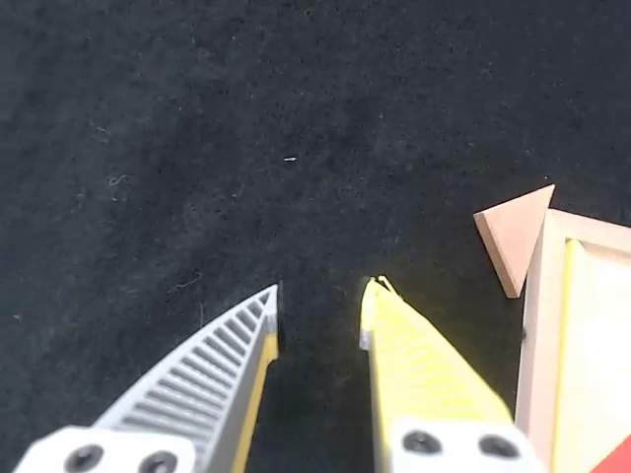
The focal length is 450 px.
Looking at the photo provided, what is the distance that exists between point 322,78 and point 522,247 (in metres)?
0.098

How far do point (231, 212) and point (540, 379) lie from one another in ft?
0.411

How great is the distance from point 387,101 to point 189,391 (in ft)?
0.422

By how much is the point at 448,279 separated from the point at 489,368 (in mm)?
35

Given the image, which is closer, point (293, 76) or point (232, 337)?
point (232, 337)

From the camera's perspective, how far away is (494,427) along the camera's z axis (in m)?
0.076

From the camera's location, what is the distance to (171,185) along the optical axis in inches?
6.02

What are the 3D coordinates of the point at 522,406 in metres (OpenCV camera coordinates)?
(0.077, 0.062, 0.160)

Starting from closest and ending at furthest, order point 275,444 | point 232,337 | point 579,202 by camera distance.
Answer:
point 232,337 < point 275,444 < point 579,202

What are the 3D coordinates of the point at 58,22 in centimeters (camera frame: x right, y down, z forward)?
(-8.5, -7.2, 15.6)

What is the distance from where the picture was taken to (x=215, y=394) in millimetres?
88

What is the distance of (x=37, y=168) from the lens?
0.147m

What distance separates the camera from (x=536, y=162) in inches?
7.03

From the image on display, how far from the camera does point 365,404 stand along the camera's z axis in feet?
0.500

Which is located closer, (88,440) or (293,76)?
(88,440)

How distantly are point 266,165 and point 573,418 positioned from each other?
142 mm

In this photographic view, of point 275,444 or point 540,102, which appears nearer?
point 275,444

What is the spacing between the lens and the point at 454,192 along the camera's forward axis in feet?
0.559

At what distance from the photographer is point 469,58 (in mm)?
182

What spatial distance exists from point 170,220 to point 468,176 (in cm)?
11.2

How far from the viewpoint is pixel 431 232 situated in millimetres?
166

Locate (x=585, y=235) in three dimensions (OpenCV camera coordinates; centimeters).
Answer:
(10.8, 0.2, 17.4)

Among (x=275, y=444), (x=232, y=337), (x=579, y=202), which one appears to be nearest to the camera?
(x=232, y=337)
